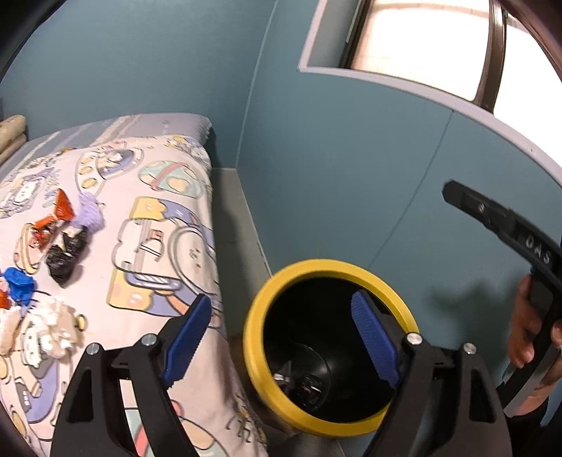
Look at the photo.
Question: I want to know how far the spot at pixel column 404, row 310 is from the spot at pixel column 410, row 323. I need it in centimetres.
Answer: 2.7

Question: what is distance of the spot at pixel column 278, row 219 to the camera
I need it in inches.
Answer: 35.9

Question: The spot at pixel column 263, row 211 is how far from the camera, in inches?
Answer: 42.9

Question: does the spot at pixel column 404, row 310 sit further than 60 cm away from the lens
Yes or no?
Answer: No

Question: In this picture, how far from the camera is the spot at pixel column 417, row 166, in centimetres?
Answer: 30.7

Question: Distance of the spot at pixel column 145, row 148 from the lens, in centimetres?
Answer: 55.0

